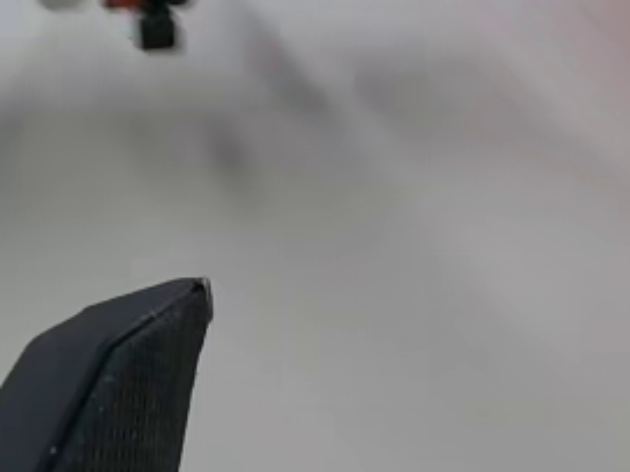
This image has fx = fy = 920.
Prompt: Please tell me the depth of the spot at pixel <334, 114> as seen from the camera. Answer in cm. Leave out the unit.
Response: 34.0

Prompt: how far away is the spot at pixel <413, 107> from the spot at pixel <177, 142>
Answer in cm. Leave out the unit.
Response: 8.8

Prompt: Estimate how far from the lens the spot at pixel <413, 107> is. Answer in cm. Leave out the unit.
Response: 34.5

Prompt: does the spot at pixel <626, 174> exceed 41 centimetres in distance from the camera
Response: No

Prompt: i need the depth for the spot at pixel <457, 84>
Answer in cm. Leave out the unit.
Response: 35.8

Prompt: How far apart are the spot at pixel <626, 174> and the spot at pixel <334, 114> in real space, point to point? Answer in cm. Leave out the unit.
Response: 10.9

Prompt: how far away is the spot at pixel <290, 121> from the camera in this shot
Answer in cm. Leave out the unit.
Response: 33.8

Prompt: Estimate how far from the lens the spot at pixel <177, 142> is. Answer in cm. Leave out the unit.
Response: 32.9

